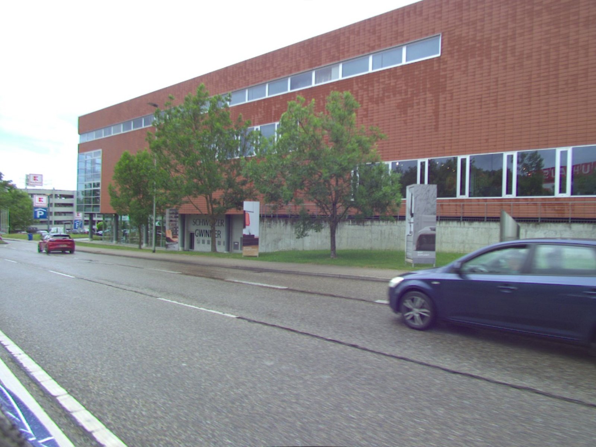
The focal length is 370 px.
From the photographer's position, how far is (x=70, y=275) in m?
13.9

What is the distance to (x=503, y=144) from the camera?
20.7 meters

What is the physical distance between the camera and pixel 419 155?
23.7 m

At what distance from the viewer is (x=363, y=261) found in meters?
16.3

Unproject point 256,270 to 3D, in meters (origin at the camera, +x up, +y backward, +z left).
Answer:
(-1.92, -15.82, 1.73)

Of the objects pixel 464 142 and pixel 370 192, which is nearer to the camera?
pixel 370 192

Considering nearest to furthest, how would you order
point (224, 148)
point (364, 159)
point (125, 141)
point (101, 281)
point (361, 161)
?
point (101, 281)
point (364, 159)
point (361, 161)
point (224, 148)
point (125, 141)

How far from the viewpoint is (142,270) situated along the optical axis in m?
15.7

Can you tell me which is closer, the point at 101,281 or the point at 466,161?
the point at 101,281

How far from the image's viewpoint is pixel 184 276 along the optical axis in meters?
13.2

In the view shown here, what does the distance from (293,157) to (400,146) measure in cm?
1049

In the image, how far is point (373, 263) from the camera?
15.6 meters

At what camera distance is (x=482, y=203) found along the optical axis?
2129 cm

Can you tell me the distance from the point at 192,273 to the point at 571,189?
19024 millimetres

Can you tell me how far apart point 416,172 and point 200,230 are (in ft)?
83.3

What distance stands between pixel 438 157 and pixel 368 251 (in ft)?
24.4

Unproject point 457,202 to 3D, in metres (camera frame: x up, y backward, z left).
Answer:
(1.16, -20.69, -9.00)

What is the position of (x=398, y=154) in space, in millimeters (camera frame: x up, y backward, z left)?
(4447, -24582, -6698)

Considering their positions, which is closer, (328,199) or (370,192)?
(370,192)

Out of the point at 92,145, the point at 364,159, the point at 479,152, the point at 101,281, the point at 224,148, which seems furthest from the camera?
the point at 92,145

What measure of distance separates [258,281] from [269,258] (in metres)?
7.25

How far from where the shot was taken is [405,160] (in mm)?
24290

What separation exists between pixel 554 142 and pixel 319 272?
15070mm
